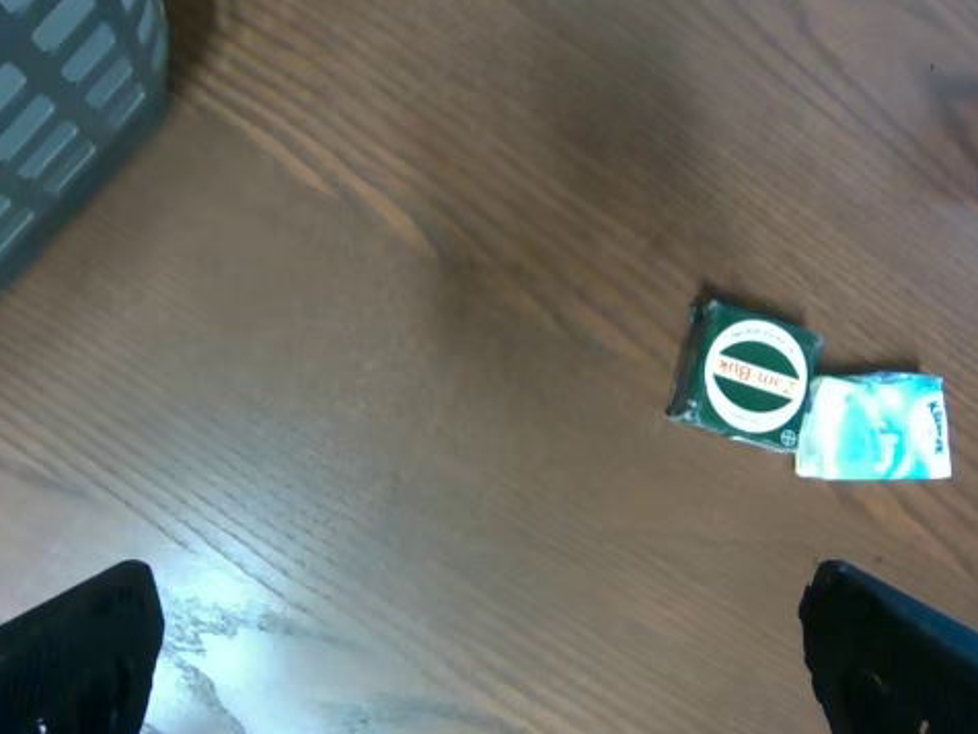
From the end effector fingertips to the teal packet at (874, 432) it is 311mm.
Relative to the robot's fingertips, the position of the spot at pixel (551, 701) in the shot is lower.
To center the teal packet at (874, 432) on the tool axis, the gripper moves 200mm right and 105mm down.
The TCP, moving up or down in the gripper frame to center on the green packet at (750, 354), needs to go 69mm down.
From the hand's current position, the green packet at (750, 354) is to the right.
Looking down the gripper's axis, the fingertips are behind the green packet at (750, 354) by 230mm.
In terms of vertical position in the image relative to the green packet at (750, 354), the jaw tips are further down.
